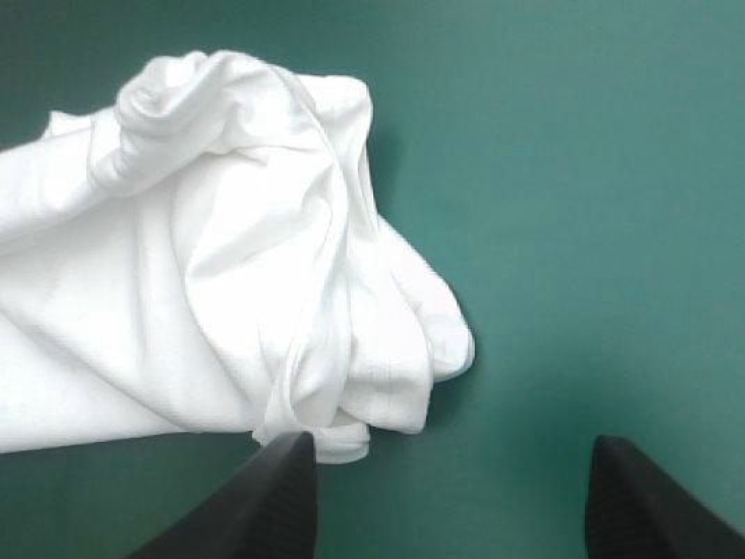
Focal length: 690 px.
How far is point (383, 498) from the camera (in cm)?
27.6
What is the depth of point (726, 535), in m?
0.088
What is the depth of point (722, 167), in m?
0.268
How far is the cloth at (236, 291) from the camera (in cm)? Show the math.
Actual size ≈ 14.1 cm
Opposite edges: (236, 53), (236, 431)
Apparent size = 431 - 53 = 378 px
Distance from the camera = focal length * actual size / apparent size = 690 * 14.1 / 378 = 25.7 cm
